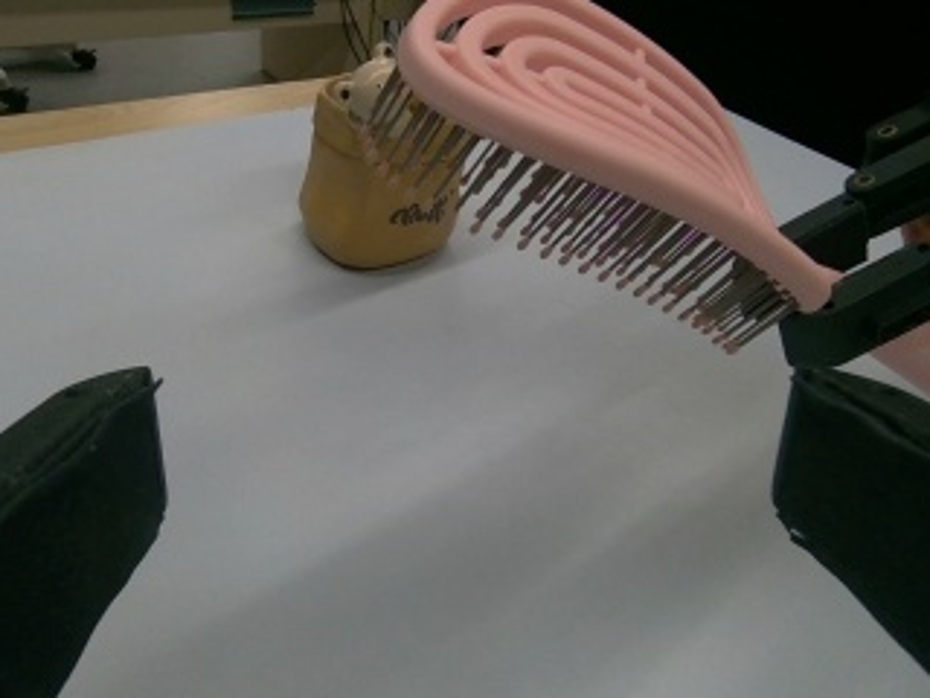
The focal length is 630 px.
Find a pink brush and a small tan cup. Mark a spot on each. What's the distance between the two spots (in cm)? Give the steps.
Pink brush: pixel (536, 94), depth ≈ 12.1 cm
Small tan cup: pixel (376, 225), depth ≈ 30.7 cm
Gap in the image plane ≈ 4.0 cm
Depth gap = 30.7 - 12.1 = 18.6 cm
Straight-line distance = sqrt(gap in the image plane^2 + depth gap^2) = sqrt(4.0^2 + 18.6^2) = 19.0 cm
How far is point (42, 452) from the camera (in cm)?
6.6
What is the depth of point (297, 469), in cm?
23.2
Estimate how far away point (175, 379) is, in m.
0.257
